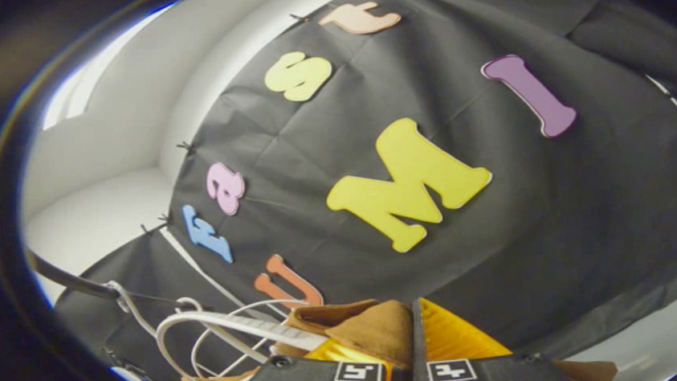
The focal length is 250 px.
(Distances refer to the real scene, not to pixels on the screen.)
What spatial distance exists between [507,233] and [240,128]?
0.884 meters

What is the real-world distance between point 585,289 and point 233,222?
134.9cm

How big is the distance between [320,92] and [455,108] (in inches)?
13.44

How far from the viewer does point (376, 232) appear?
2.163 feet

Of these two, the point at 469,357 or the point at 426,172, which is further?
the point at 426,172

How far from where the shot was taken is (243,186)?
789 mm

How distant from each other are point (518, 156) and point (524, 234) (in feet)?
0.790

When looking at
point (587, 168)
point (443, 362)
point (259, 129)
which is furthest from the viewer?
point (259, 129)

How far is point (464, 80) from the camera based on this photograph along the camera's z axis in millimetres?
434

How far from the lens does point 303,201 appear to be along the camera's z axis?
2.365 feet

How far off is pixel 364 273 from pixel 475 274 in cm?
34.3

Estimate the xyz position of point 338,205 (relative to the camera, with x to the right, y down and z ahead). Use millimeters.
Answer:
(0, 46, 675)

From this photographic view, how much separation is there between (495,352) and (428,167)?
0.518 metres

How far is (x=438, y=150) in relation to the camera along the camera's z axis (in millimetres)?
516

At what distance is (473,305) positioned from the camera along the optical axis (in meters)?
0.608

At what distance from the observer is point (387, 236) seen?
651 millimetres

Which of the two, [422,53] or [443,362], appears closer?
[443,362]

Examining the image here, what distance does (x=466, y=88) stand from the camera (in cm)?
43.9

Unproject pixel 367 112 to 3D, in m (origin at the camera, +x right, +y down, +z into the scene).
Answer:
(0.058, -0.216, 0.557)

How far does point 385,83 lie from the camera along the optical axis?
51.4 centimetres

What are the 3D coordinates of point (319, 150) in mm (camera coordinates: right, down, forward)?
(-56, -121, 645)

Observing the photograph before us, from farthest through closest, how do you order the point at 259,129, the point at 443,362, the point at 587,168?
the point at 259,129 > the point at 587,168 > the point at 443,362
